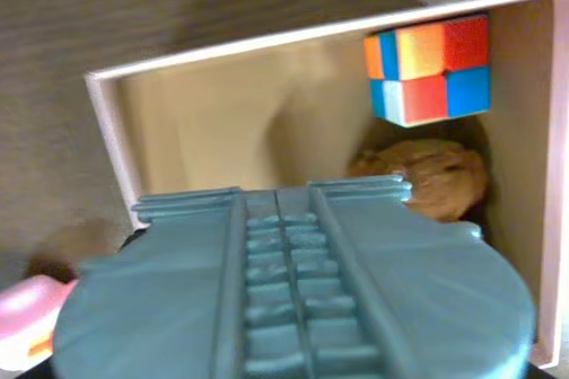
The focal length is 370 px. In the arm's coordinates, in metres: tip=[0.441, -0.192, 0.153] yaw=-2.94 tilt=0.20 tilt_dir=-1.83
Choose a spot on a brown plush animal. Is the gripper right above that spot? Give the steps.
Brown plush animal: pixel (444, 169)
Spot straight below the gripper: (262, 162)
Gap right in the picture ≈ 0.096 m
Gap up in the picture ≈ 0.010 m
Picture right, in the arm's axes = (cos(yaw), sin(yaw)) = (cos(-2.94), sin(-2.94)) = (-0.980, -0.200)
Picture up, in the arm's axes = (-sin(yaw), cos(yaw)) = (0.200, -0.980)
Move = gap right × picture right + gap up × picture up = 0.096 × (-0.980, -0.200) + 0.010 × (0.200, -0.980) = (-0.092, -0.029) m
New position = tip + move = (0.441, -0.192) + (-0.092, -0.029) = (0.349, -0.221) m
Distance to move = √((-0.092)² + (-0.029)²) = 0.096 m
Lined up (within 0.02 m)? 0.096 ≥ 0.02, so no
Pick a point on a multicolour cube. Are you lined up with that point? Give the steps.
Multicolour cube: pixel (428, 58)
Spot straight below the gripper: (262, 162)
Gap right in the picture ≈ 0.084 m
Gap up in the picture ≈ 0.068 m
Picture right, in the arm's axes = (cos(yaw), sin(yaw)) = (cos(-2.94), sin(-2.94)) = (-0.980, -0.200)
Picture up, in the arm's axes = (-sin(yaw), cos(yaw)) = (0.200, -0.980)
Move = gap right × picture right + gap up × picture up = 0.084 × (-0.980, -0.200) + 0.068 × (0.200, -0.980) = (-0.069, -0.083) m
New position = tip + move = (0.441, -0.192) + (-0.069, -0.083) = (0.372, -0.275) m
Distance to move = √((-0.069)² + (-0.083)²) = 0.108 m
Lined up (within 0.02 m)? 0.108 ≥ 0.02, so no
